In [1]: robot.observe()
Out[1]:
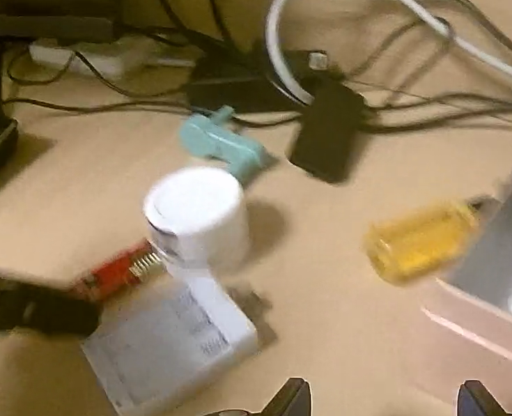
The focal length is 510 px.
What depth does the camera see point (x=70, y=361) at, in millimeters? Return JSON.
{"answer_mm": 258}
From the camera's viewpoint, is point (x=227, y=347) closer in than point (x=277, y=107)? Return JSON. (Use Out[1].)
{"answer": true}
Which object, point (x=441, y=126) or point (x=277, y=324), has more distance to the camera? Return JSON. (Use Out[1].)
{"answer": "point (x=441, y=126)"}
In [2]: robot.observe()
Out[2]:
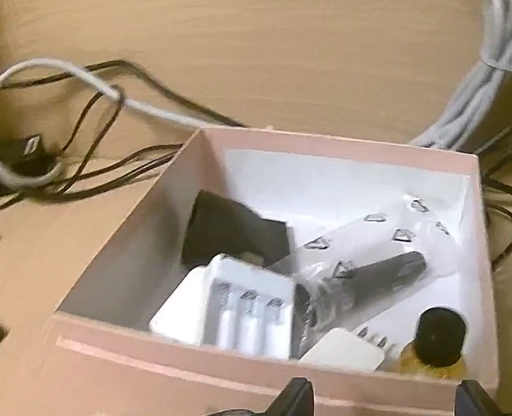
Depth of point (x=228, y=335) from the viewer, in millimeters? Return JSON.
{"answer_mm": 262}
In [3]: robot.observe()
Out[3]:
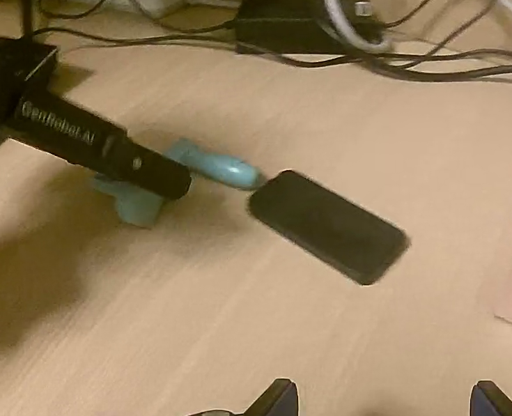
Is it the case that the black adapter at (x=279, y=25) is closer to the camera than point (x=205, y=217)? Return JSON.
{"answer": false}
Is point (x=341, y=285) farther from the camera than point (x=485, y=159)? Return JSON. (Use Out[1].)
{"answer": false}
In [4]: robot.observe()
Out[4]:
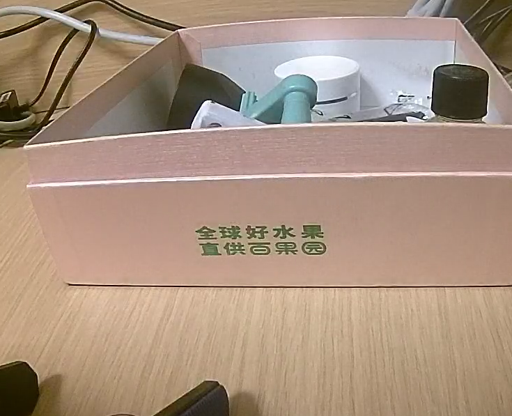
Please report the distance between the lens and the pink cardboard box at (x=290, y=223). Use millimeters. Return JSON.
{"answer_mm": 189}
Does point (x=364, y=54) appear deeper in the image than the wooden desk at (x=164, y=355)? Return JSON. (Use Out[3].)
{"answer": true}
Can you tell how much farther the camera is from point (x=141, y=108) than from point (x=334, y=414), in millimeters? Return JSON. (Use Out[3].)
{"answer_mm": 174}
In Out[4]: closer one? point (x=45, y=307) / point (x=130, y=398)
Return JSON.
{"answer": "point (x=130, y=398)"}
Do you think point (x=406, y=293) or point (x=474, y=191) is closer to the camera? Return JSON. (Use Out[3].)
{"answer": "point (x=406, y=293)"}
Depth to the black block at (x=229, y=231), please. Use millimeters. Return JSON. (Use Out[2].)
{"answer_mm": 317}
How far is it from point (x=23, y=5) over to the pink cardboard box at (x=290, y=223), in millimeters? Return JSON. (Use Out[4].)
{"answer_mm": 377}
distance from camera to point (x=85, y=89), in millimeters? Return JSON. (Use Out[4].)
{"answer_mm": 452}
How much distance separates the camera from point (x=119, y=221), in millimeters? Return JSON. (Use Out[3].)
{"answer_mm": 292}
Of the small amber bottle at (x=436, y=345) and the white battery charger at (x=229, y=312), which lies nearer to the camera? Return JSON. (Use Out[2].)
{"answer": "small amber bottle"}
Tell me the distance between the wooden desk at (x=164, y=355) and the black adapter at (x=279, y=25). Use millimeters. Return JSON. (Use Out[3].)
{"answer_mm": 278}
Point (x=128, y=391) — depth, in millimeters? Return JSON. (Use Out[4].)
{"answer_mm": 171}
